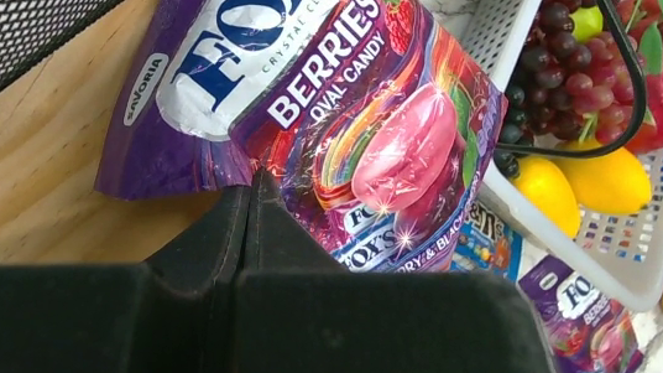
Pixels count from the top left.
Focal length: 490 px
Measured left/right from the fingertips, the round yellow fruit at (541,182) sits 9 inches to the right.
Looking down the gripper's axis, the fingertips are behind the purple candy bag at (291,58) by 1 inch.
To line up with the purple candy bag at (291,58), the gripper must shift right.
